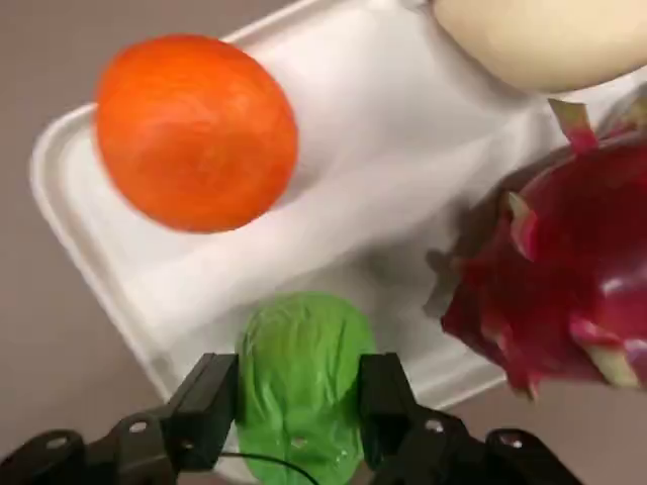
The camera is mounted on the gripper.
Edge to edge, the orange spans 2.6 inches.
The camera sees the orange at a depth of 4.8 inches.
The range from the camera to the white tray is 7.6 inches.
